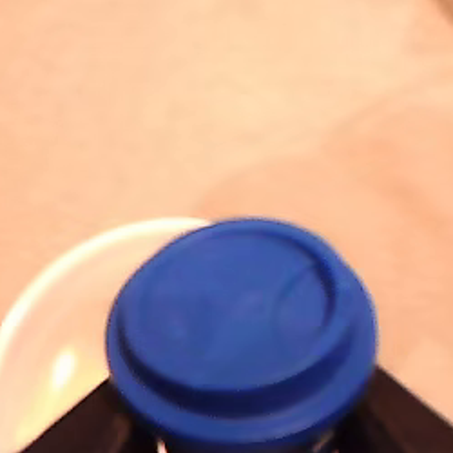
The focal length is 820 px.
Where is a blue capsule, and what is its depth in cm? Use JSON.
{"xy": [241, 334], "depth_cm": 10.0}
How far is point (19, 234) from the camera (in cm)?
26.4
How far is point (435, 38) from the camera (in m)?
0.308
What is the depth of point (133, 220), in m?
0.268
